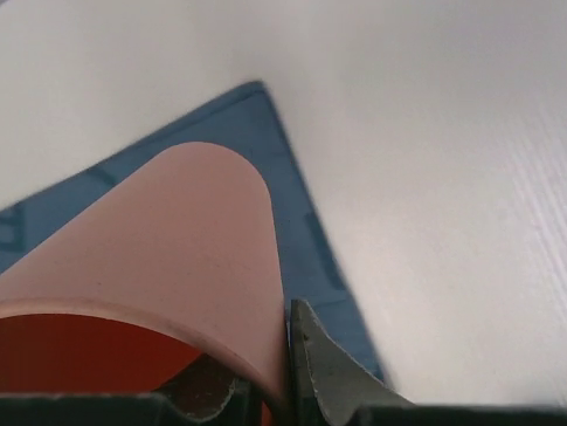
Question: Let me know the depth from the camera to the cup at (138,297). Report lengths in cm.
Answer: 8.5 centimeters or so.

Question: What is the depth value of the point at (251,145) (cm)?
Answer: Somewhere near 33.4 centimeters.

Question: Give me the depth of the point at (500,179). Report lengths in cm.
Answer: Roughly 29.5 centimeters.

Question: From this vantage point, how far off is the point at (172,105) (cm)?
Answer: About 34.5 centimeters.

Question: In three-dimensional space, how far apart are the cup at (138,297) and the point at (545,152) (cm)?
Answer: Estimated: 28.3 centimeters.

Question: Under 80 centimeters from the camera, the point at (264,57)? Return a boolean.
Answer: true

